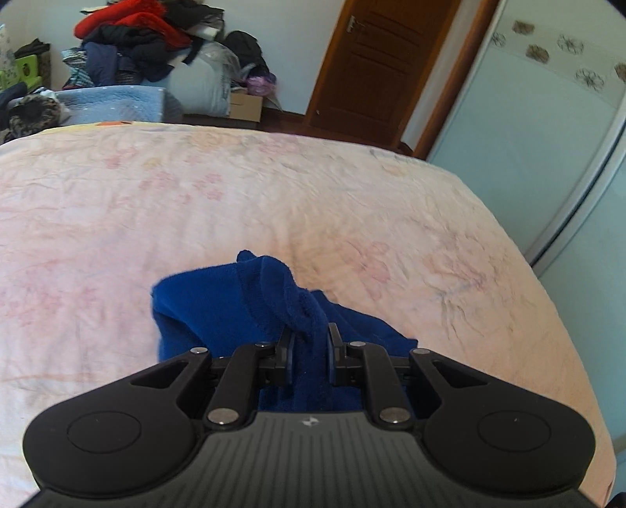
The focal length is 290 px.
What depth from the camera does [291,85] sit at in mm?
1957

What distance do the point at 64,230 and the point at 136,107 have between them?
1.690 ft

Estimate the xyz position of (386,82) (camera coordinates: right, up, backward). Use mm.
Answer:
(617, 1430, -2010)

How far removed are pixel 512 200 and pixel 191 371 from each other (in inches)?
44.19

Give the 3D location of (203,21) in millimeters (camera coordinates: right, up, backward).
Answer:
(-617, 1372, -1195)

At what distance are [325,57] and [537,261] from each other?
1972 millimetres

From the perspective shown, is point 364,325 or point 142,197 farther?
point 142,197

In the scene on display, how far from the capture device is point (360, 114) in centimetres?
220.2

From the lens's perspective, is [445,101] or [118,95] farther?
[445,101]

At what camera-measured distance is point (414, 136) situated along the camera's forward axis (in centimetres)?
228.5

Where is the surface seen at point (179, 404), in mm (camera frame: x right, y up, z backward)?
(-33, -37, -63)

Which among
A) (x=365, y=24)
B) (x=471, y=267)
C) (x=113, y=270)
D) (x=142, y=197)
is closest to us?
(x=113, y=270)

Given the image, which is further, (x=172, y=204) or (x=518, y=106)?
(x=518, y=106)

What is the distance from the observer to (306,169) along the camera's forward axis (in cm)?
49.7

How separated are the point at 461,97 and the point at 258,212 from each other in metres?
1.230

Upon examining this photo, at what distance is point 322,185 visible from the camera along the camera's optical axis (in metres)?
0.478

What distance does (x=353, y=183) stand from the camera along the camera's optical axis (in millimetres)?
513

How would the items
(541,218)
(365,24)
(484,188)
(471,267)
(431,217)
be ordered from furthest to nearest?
(365,24) > (484,188) > (541,218) > (431,217) > (471,267)

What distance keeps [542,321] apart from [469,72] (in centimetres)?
117.0

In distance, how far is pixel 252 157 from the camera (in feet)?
1.574

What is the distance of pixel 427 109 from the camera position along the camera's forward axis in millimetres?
2092

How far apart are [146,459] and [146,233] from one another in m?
0.311

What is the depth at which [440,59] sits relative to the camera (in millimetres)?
1839
